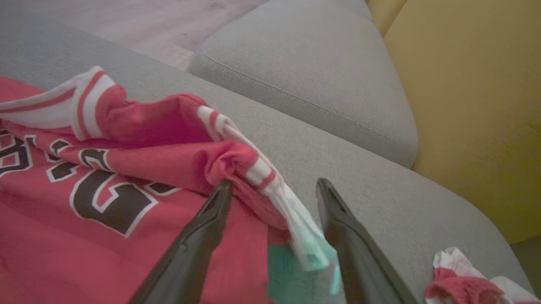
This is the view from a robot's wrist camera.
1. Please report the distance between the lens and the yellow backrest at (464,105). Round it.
43 cm
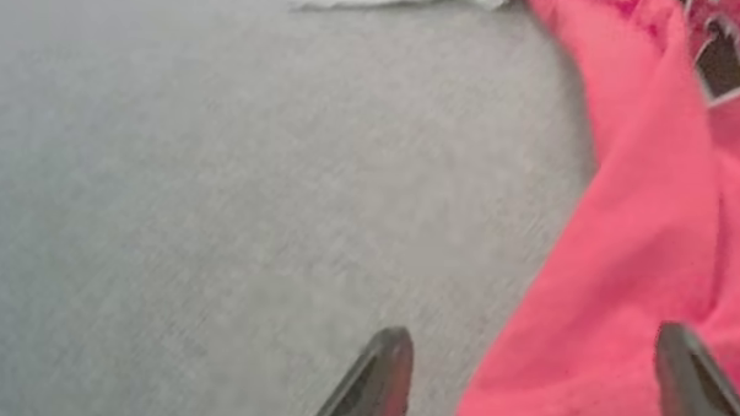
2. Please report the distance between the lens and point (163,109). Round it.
26 cm
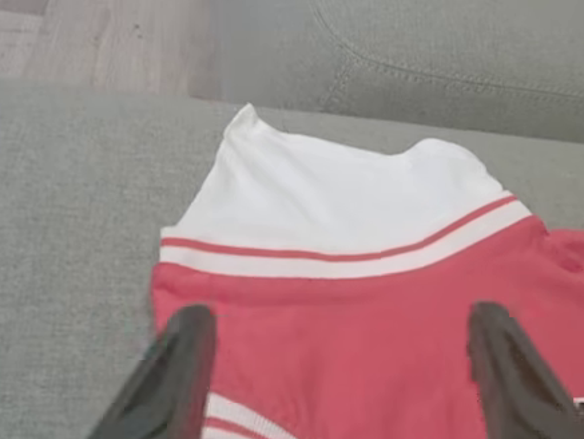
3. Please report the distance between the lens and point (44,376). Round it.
20 cm
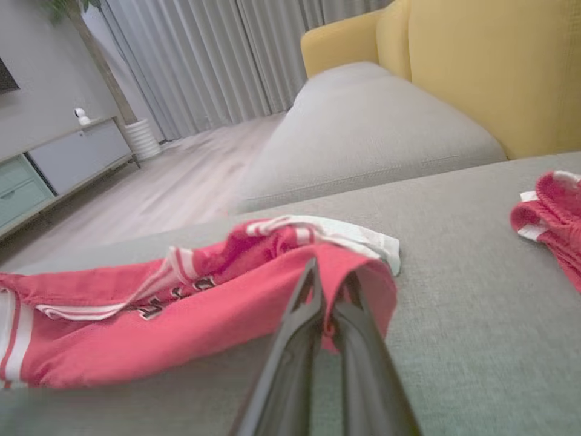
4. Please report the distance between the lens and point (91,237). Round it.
176 cm
